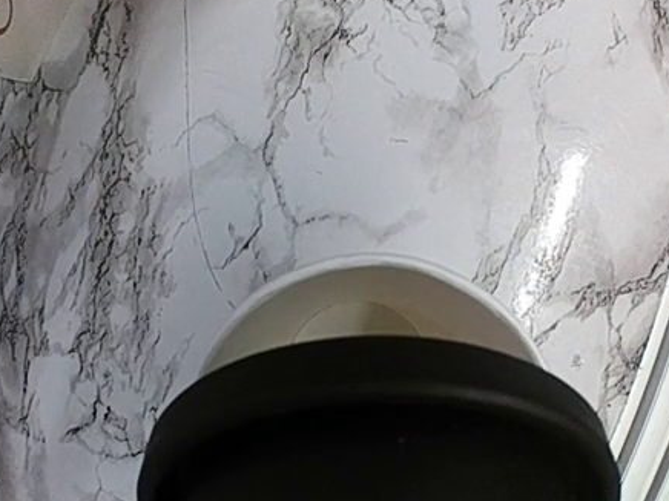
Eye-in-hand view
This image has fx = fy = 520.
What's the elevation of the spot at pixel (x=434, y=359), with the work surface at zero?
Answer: About 0.161 m
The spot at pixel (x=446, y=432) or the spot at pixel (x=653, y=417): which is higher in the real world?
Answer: The spot at pixel (x=446, y=432)
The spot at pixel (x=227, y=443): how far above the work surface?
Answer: About 0.158 m
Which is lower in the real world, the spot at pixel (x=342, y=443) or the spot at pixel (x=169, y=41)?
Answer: The spot at pixel (x=169, y=41)
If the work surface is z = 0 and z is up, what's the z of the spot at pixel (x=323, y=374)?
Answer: About 0.162 m
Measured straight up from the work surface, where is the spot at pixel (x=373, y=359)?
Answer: About 0.161 m
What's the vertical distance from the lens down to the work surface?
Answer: About 0.222 m
